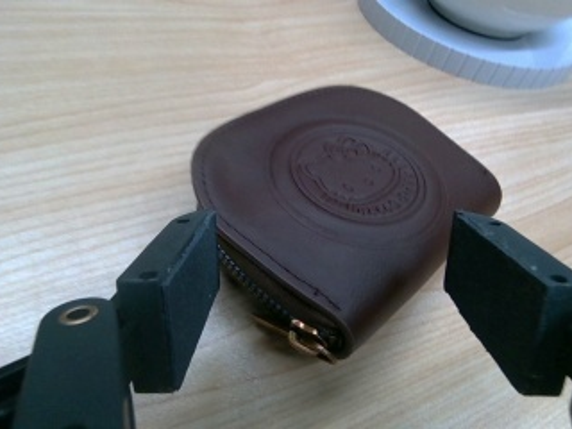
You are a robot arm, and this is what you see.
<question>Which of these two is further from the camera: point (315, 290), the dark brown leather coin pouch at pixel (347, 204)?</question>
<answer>the dark brown leather coin pouch at pixel (347, 204)</answer>
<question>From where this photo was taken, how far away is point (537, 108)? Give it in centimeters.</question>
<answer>24 centimeters</answer>
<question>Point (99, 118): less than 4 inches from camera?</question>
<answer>no</answer>
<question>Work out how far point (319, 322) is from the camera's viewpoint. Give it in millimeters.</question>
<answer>105 millimeters</answer>
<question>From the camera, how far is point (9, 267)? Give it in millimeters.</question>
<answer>129 millimeters</answer>
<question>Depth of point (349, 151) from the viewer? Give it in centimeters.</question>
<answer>15 centimeters</answer>
